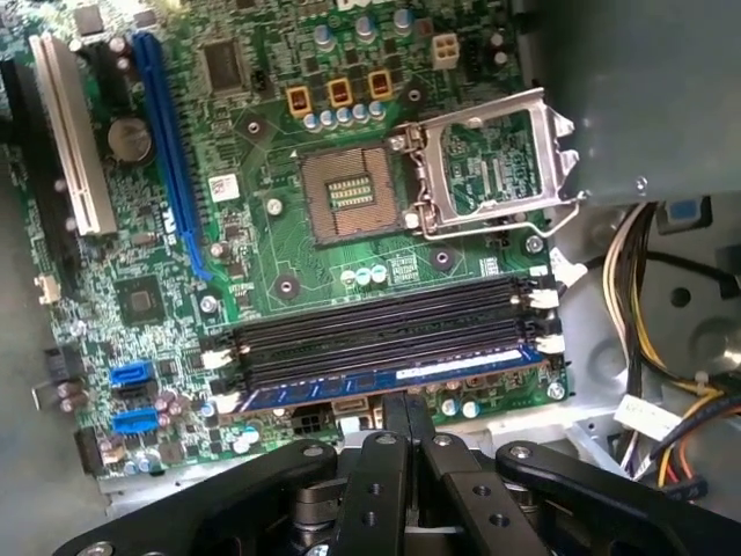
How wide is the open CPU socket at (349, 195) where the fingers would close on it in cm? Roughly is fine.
~4 cm
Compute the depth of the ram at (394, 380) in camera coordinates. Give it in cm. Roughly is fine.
~20 cm
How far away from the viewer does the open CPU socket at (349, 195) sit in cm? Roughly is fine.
~21 cm
